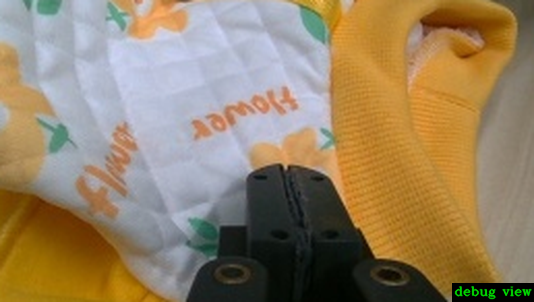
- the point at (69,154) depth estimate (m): 0.085
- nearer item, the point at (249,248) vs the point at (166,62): point at (249,248)
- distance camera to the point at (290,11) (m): 0.126
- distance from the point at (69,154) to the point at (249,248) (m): 0.039
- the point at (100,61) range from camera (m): 0.112
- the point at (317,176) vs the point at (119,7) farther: point at (119,7)
